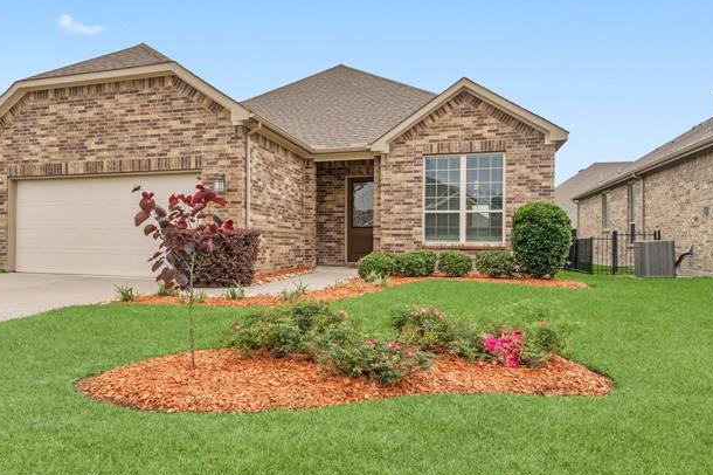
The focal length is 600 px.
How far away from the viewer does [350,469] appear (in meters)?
3.25

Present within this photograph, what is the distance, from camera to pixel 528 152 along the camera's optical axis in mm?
15033

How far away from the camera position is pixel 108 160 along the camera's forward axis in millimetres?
13167

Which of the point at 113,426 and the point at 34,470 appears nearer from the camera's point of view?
the point at 34,470

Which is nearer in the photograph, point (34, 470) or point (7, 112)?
point (34, 470)

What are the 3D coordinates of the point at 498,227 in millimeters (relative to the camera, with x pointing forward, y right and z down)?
(15282, 3349, -277)

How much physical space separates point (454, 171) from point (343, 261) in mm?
4454

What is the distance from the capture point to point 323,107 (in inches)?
755

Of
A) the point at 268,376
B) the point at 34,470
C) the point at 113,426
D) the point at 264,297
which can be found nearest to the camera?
the point at 34,470

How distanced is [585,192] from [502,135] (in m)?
15.0

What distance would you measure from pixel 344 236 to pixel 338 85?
5.92 m

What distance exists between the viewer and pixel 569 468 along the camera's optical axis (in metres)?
3.46

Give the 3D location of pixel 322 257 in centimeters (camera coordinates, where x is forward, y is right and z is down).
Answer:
(1804, -108, 59)

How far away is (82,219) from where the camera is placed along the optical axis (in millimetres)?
13648

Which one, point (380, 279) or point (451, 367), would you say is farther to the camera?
point (380, 279)

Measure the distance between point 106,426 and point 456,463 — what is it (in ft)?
6.88

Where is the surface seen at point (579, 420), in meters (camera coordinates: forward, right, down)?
(4.23, 1.40, 1.16)

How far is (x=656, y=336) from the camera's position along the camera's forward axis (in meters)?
7.44

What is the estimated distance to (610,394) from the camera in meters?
4.98

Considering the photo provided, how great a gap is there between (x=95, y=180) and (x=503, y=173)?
386 inches

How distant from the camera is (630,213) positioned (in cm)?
2287

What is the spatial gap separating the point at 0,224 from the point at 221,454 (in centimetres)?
1338

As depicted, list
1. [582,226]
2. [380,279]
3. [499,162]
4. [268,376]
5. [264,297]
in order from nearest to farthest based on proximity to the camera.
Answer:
[268,376], [264,297], [380,279], [499,162], [582,226]
